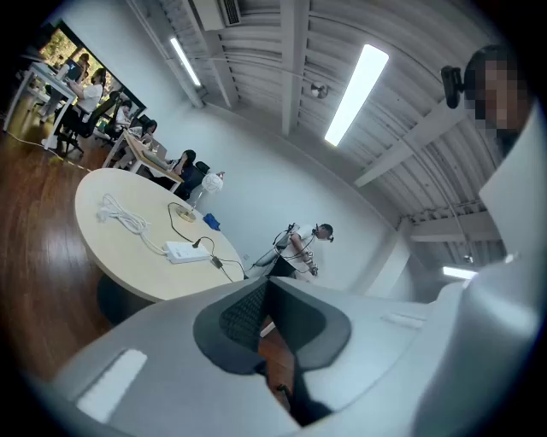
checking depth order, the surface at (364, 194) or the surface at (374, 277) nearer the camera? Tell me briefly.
The surface at (374, 277), by the look of it.
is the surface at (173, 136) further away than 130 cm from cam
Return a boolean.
True
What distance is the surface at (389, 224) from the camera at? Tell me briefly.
194 cm from the camera.
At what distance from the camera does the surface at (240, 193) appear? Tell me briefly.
215 cm.
